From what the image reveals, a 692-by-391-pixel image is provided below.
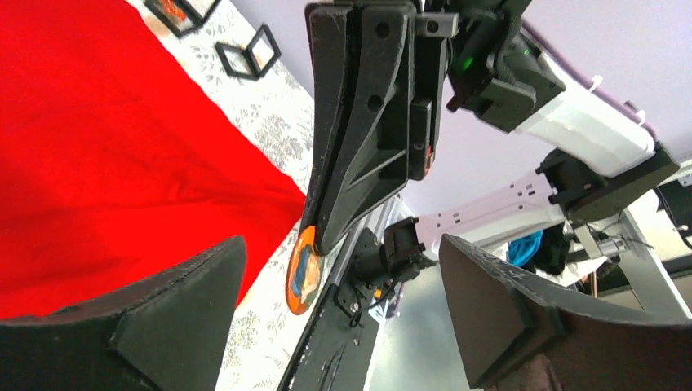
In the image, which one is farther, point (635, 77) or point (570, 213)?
point (635, 77)

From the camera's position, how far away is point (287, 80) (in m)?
0.759

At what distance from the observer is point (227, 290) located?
0.125 m

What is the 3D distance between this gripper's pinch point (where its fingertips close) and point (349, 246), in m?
0.508

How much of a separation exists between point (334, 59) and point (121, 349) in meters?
0.152

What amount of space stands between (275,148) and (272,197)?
11.3 centimetres

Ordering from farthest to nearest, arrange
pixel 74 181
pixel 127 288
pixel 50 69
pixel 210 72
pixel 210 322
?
pixel 210 72 → pixel 50 69 → pixel 74 181 → pixel 210 322 → pixel 127 288

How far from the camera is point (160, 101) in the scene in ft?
1.590

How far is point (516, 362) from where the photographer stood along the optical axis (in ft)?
0.268

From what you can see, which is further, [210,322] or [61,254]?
[61,254]

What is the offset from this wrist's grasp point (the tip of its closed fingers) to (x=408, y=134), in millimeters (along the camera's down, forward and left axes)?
(-56, 51, -37)

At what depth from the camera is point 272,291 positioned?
48.5cm

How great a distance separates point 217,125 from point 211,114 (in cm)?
2.2

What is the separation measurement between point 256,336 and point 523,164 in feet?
2.164

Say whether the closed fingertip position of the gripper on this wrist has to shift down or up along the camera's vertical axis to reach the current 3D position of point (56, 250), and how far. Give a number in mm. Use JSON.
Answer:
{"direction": "down", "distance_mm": 29}

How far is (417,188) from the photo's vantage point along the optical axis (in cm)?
88.4

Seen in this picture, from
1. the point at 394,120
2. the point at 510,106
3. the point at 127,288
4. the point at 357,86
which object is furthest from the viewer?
the point at 510,106

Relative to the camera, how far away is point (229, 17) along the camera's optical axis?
0.705 m

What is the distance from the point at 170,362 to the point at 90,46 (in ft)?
1.684

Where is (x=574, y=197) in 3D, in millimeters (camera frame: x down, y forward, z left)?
(-2, 428, -279)

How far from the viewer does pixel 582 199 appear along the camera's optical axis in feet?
1.395

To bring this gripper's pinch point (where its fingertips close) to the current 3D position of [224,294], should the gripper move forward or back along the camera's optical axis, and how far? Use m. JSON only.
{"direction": "back", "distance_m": 0.028}

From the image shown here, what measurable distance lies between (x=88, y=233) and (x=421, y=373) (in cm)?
57.1

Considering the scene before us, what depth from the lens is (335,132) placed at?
0.180 meters

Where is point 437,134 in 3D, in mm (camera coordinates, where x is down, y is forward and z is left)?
(-40, 217, -56)

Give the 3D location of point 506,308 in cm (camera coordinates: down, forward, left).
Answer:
(2.7, 8.7, -3.9)
